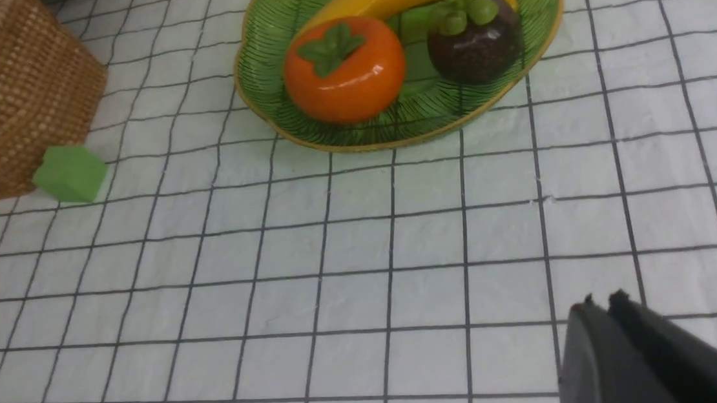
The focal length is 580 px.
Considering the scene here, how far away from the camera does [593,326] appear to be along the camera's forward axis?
95mm

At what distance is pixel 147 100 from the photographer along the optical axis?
0.531 metres

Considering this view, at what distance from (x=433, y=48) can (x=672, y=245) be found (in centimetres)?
19.7

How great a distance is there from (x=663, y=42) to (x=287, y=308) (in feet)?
1.023

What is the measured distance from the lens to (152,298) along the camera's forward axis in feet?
1.377

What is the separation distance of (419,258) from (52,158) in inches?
12.19

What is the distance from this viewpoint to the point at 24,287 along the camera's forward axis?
0.463 meters

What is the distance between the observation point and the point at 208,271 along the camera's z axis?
1.369 feet

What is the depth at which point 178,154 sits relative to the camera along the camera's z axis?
1.593 feet

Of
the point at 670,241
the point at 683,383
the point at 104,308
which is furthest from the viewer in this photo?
the point at 104,308

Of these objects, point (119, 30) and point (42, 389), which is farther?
point (119, 30)

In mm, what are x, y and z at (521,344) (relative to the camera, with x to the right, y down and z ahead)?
(91, 80, 326)

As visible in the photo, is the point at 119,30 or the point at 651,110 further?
the point at 119,30

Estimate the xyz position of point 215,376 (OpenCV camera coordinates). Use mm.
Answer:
(-90, 111, 374)

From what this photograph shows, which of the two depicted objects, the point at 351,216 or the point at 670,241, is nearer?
the point at 670,241

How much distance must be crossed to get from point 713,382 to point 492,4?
0.341 meters

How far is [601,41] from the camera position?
41.6 cm

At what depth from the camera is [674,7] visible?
1.349 ft

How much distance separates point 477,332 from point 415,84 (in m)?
0.201

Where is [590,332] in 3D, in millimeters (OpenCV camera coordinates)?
(37, 21, 94)

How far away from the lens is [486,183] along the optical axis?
1.259 feet

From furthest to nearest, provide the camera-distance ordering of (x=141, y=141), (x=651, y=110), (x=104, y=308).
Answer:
(x=141, y=141)
(x=104, y=308)
(x=651, y=110)

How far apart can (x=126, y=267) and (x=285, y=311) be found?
0.462ft
